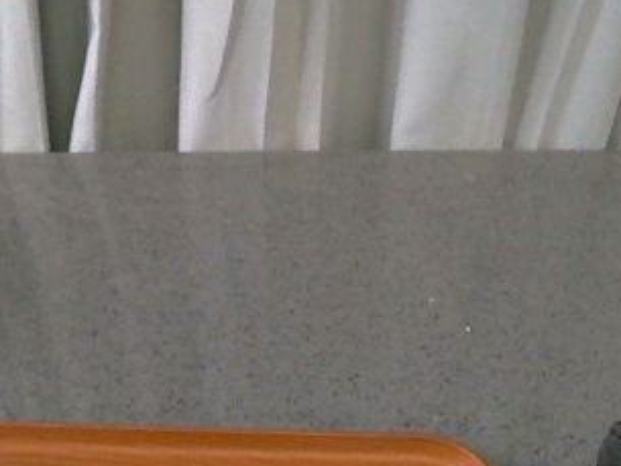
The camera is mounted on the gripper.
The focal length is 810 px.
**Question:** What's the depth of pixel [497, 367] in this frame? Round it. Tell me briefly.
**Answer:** That's 48 cm.

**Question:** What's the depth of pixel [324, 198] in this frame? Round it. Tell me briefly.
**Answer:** That's 65 cm.

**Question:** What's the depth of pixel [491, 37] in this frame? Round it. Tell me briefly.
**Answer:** That's 67 cm.

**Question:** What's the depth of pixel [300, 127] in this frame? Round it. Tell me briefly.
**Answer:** That's 71 cm.

